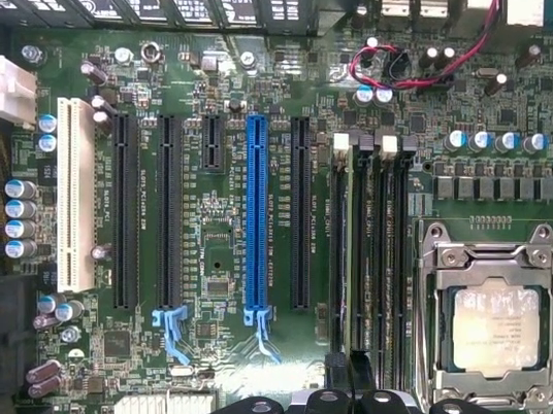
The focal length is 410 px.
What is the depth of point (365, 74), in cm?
19.9
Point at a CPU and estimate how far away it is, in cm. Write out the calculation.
Location: (497, 330)
Edges: (496, 278), (496, 377)
Size in the image = 377 - 278 = 99 px
Actual size ~ 4.9 cm
Distance = focal length * actual size / size in the image = 410 * 4.9 / 99 = 20.3 cm
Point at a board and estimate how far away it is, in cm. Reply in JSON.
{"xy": [206, 263], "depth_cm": 19.6}
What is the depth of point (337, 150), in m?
0.182
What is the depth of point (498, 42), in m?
0.195
